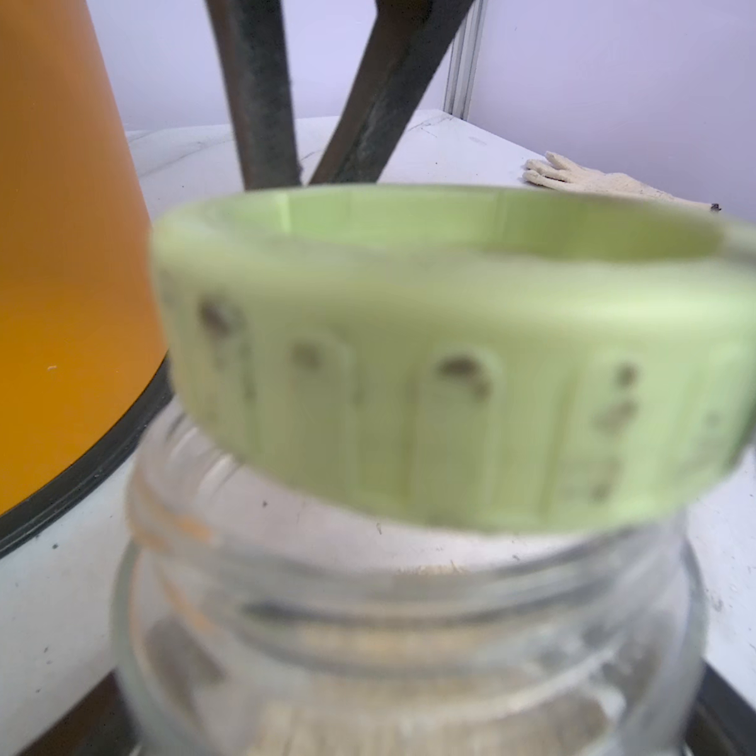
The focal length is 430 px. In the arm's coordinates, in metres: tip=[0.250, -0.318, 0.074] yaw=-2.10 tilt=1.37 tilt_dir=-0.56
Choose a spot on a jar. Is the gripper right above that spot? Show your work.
Jar: at (378, 652)
Spot straight below the gripper: (393, 700)
Gap right in the image ≈ -0.009 m
Gap up in the image ≈ -0.013 m (measured parallel to the ground, though from here the point appears above the landing spot)
Image right, in the arm's axes = (cos(yaw), sin(yaw)) = (cos(-2.10), sin(-2.10)) = (-0.505, -0.863)
Image up, in the arm's axes = (-sin(yaw), cos(yaw)) = (0.863, -0.505)
Move = gap right × image right + gap up × image up = -0.009 × (-0.505, -0.863) + (-0.013) × (0.863, -0.505) = (-0.007, 0.014) m
Target = tip + move = (0.250, -0.318) + (-0.007, 0.014) = (0.243, -0.304) m
Distance to move = √((-0.007)² + 0.014²) = 0.016 m
Lined up (within 0.02 m)? 0.016 < 0.02, so yes
